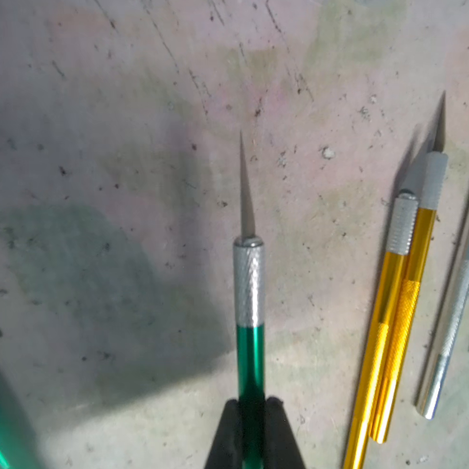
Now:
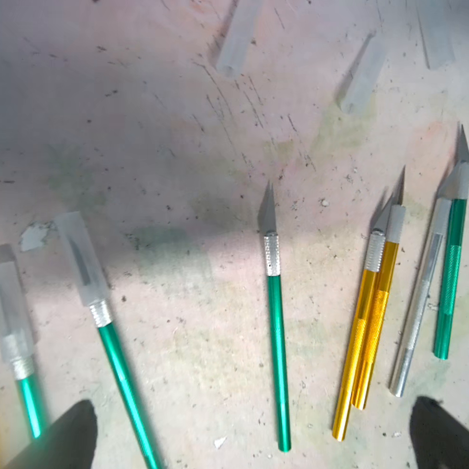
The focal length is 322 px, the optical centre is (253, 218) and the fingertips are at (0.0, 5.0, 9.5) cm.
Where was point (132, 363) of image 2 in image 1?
[30, 431]
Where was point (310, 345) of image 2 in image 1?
[311, 365]
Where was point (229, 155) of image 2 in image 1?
[167, 73]
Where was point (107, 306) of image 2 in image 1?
out of view
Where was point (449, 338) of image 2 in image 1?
out of view
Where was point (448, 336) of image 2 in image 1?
out of view
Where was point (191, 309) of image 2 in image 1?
[123, 336]
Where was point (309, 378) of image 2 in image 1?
[309, 410]
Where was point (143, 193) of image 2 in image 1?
[10, 146]
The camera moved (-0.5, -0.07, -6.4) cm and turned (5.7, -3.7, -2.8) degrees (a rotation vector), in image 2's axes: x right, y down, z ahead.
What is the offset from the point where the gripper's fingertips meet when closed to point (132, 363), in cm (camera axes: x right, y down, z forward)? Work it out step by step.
Match in image 1: (30, 431)
Lens distortion: small
Without the rotation = (30, 431) rotated by (-5.7, 3.7, 2.8) degrees = (34, 458)
Disparity in x = 34 - 132 = -98 px
Pixels from centre = 34 - 253 = -219 px
Depth = (focal length * move right - pixels from centre * move ahead) / disparity = (322 * (-0.5) - (-219) * (-6.4)) / (-98) = (-161 - 1401.6) / (-98) = -1562.6 / (-98) = 15.9 cm
Right of the camera: about -5.9 cm
Down from the camera: about 6.7 cm
Offset = (right, down, depth) - fingertips = (-5.9, 6.7, 15.9) - (0.0, 5.0, 9.5) = (-5.9, 1.7, 6.4) cm
Between the fingers? no
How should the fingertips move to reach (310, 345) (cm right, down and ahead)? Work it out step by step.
Match in image 1: (311, 365)
Lens distortion: small
Without the rotation = (311, 365) rotated by (-5.7, 3.7, 2.8) degrees = (328, 412)
Disparity in y = 412 - 345 = 67 px
Pixels from centre = 412 - 218 = 194 px
Depth = (focal length * move down - pixels from centre * move ahead) / disparity = (322 * (-0.07) - 194 * (-6.4)) / 67 = (-22.54 - (-1241.6)) / 67 = 1219.06 / 67 = 18.2 cm
Right of the camera: about 3.3 cm
Down from the camera: about 6.7 cm
Offset = (right, down, depth) - fingertips = (3.3, 6.7, 18.2) - (0.0, 5.0, 9.5) = (3.3, 1.7, 8.7) cm
Between the fingers? no
